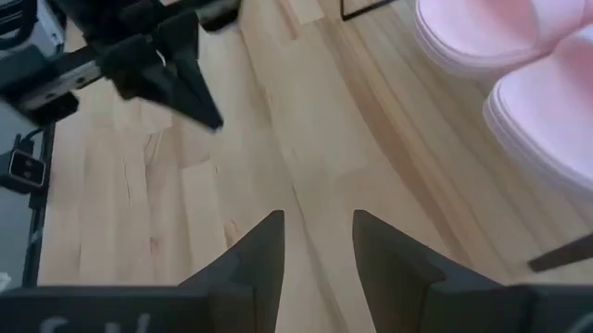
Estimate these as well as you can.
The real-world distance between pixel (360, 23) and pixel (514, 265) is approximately 37.4 centimetres.
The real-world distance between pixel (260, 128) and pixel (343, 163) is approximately 12.2 centimetres.
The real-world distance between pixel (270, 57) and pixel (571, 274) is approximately 43.7 centimetres.
